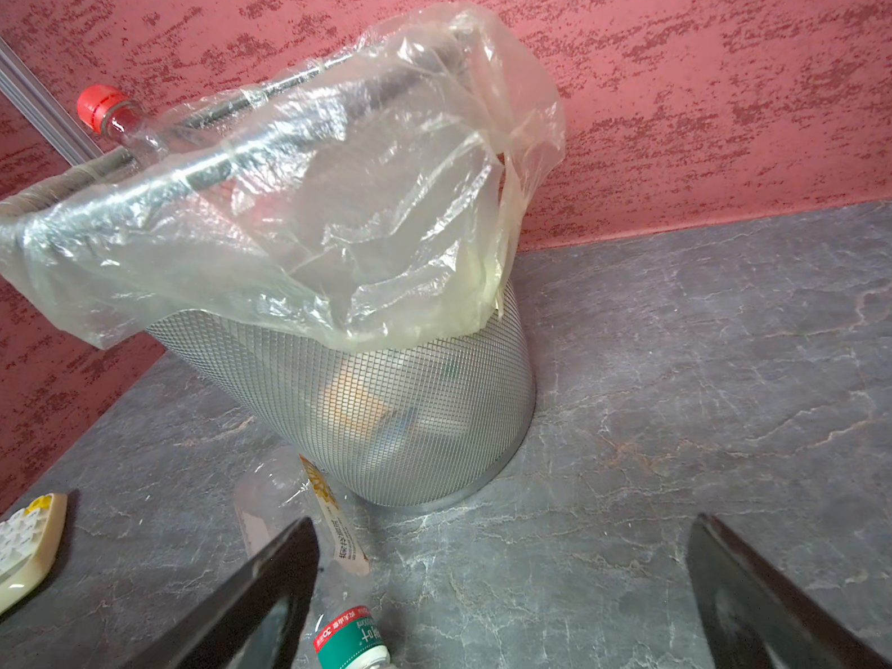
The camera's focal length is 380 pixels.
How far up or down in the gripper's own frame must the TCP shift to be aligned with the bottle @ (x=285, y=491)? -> It's 22.5 centimetres down in the gripper's frame.
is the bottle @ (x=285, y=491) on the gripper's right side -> no
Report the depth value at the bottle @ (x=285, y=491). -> Close to 37.9 centimetres.
